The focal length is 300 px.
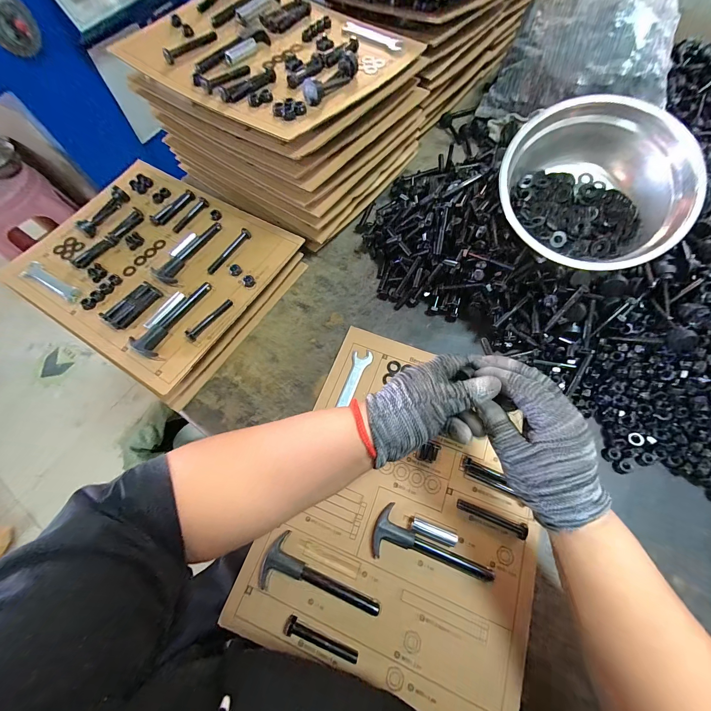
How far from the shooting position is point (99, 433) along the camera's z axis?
128.7cm

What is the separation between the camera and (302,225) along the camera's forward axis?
0.49 m

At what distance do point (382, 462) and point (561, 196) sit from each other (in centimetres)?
41.7

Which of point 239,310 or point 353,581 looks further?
point 239,310

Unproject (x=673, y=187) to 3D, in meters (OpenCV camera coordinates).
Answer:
(0.367, -0.193, 0.347)

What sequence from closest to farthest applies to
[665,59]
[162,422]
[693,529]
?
[693,529]
[665,59]
[162,422]

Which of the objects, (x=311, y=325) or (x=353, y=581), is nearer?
(x=353, y=581)

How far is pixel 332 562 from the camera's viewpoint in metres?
0.34

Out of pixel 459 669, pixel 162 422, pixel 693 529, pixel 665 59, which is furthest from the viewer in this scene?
pixel 162 422

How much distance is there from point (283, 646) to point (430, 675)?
150 mm

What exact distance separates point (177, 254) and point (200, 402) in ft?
0.78

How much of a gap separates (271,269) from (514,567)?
0.49m

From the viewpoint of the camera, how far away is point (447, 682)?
0.965ft

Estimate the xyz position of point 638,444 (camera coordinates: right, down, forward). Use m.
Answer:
(0.348, 0.109, 0.370)

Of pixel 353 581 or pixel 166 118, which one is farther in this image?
pixel 166 118

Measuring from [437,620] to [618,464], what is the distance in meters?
0.28

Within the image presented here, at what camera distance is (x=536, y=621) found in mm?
318

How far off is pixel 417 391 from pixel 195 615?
1.161 feet

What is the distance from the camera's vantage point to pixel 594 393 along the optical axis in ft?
1.30

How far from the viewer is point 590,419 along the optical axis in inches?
15.63

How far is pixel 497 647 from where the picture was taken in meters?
0.30

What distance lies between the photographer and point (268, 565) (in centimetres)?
33.0

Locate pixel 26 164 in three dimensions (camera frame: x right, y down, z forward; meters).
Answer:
(-1.153, -0.671, 1.054)
